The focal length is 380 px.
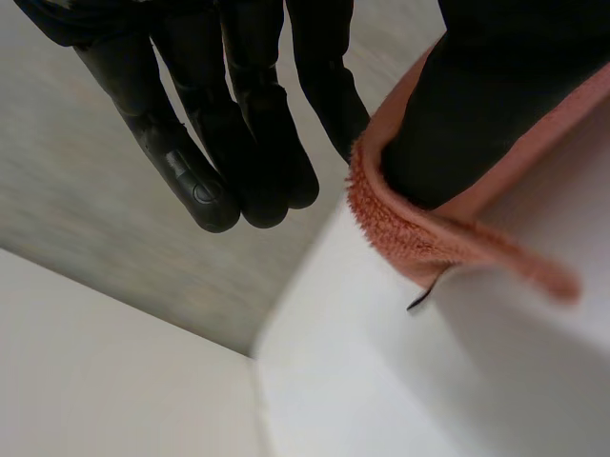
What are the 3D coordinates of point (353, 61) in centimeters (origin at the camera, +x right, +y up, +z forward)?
(8.0, 29.0, 63.2)

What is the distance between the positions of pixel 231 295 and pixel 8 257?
343 mm

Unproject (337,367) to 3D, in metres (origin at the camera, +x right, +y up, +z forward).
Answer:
(0.038, -0.160, 0.440)

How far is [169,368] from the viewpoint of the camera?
1.818 ft

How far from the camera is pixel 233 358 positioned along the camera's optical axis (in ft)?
2.253

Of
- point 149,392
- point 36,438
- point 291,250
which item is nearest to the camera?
point 36,438

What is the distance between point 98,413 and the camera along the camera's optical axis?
416 millimetres

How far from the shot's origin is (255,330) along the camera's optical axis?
0.712 m

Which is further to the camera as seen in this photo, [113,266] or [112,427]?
[113,266]

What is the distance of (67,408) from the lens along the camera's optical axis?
40.1cm

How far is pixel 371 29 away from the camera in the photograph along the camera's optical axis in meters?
0.627

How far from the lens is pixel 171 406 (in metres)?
0.489

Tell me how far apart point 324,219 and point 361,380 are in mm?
345

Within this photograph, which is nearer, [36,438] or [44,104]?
[36,438]

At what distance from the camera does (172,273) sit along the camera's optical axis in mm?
644

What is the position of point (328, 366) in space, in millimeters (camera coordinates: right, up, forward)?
(28, -166, 462)

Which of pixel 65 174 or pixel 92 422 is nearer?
pixel 92 422

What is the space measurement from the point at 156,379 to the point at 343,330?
10.68 inches

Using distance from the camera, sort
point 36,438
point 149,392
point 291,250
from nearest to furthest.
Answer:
point 36,438 → point 149,392 → point 291,250

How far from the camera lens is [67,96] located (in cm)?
53.0

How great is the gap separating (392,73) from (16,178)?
24.35 inches

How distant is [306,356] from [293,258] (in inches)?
8.14

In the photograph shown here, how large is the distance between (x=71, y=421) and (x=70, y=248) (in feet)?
0.960
